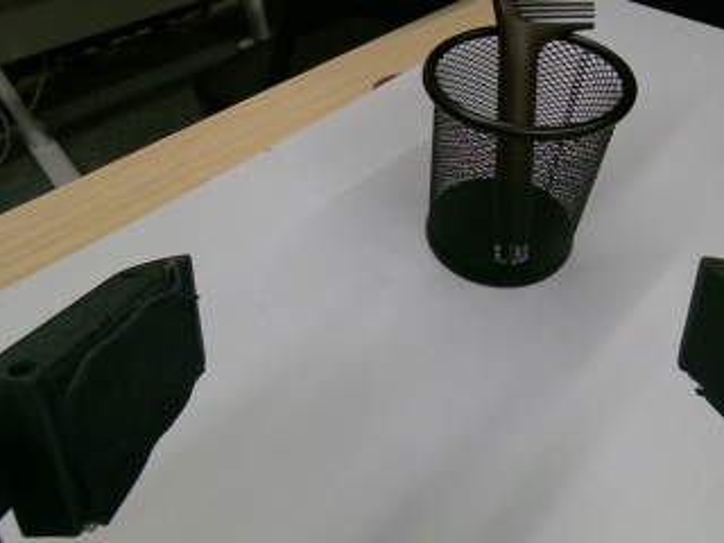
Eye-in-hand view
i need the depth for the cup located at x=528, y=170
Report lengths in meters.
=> 0.197
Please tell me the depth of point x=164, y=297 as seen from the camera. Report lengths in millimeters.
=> 84
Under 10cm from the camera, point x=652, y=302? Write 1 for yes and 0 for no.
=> 0
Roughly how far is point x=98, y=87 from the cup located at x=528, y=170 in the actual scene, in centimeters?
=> 191.0
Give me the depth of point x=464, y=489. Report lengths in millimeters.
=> 194
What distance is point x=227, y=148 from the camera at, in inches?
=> 15.3
